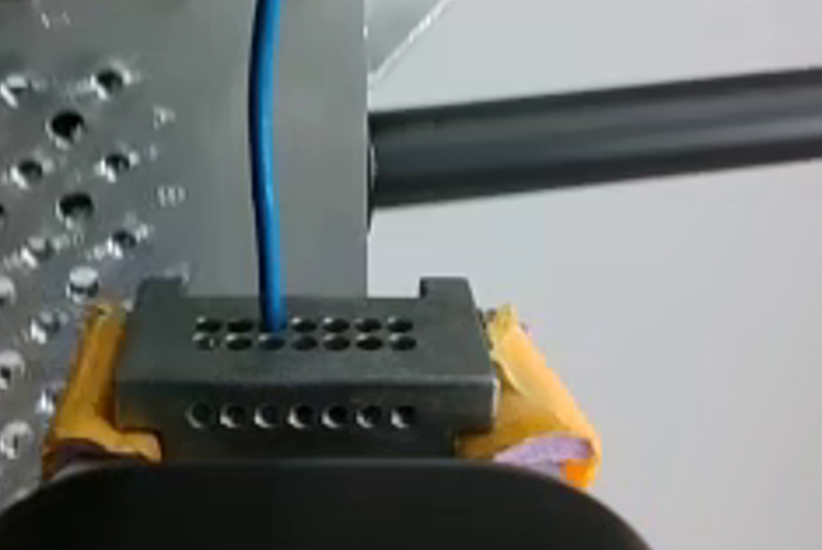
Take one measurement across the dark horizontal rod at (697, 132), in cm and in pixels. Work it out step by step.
Physical size ≈ 2.8 cm
Opposite edges: (692, 80), (702, 171)
Size in the image = sqrt((702 - 692)^2 + (171 - 80)^2) = 92 px
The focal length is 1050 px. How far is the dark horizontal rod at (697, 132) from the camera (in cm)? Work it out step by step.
Distance from the camera = focal length * physical size / size in the image = 1050 * 2.8 / 92 = 32.0 cm
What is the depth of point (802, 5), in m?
0.33
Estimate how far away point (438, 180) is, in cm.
29.6
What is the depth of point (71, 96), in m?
0.24
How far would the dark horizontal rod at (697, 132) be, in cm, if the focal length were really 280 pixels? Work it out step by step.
Distance from the camera = focal length * physical size / size in the image = 280 * 2.8 / 92 = 8.5 cm
